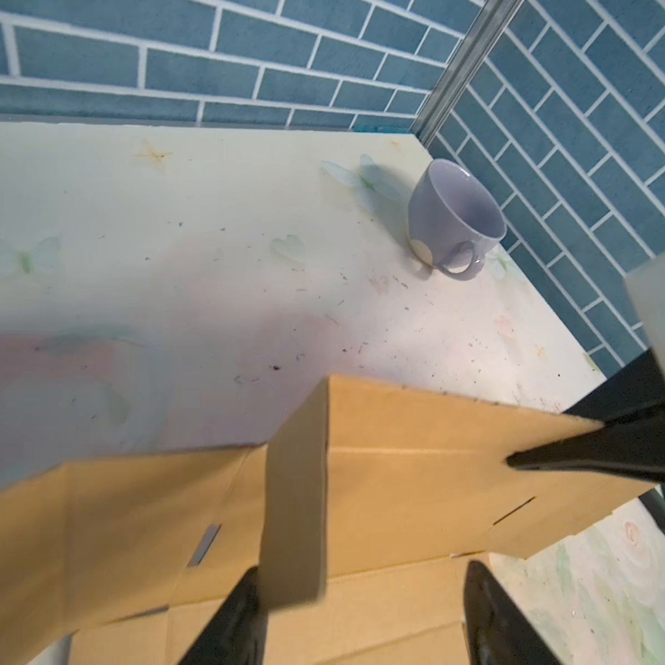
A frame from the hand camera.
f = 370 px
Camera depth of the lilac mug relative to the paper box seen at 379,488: farther.
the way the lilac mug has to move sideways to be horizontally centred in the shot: left.
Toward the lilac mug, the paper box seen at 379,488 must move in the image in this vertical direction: up.
